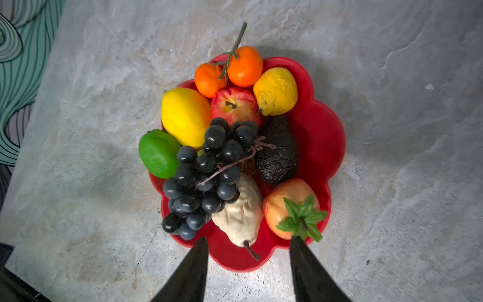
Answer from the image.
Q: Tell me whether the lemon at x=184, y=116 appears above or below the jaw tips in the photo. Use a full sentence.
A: In the photo, the lemon at x=184, y=116 is above the jaw tips.
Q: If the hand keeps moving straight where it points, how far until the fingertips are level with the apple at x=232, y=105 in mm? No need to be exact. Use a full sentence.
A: Measured along the approach axis, the fingertips are short of the apple at x=232, y=105 by 142 mm.
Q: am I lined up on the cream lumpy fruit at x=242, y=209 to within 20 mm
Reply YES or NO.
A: NO
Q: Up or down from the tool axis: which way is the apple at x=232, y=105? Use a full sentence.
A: To aim directly at the apple at x=232, y=105, the end effector must shift, in its own frame, up.
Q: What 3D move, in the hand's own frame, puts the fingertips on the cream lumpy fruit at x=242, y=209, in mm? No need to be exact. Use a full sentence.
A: In the gripper's frame, the offset from the fingertips to the cream lumpy fruit at x=242, y=209 is 4 mm left, 48 mm down and 73 mm forward.
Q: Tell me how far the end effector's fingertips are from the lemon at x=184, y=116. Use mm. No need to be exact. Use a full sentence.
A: The lemon at x=184, y=116 lies roughly 165 mm from the fingertips.
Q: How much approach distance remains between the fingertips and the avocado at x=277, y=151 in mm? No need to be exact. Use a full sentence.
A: Moving straight along its axis, the tool tip reaches the level of the avocado at x=277, y=151 after 109 mm.
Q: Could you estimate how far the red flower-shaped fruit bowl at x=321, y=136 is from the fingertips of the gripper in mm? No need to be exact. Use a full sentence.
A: The distance from the fingertips to the red flower-shaped fruit bowl at x=321, y=136 is 149 mm.
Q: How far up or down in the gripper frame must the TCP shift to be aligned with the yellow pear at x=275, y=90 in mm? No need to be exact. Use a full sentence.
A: From the hand camera's perspective, the yellow pear at x=275, y=90 is offset from the gripper centerline by 57 mm up.
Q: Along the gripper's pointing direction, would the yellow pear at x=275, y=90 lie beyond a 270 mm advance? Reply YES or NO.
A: NO
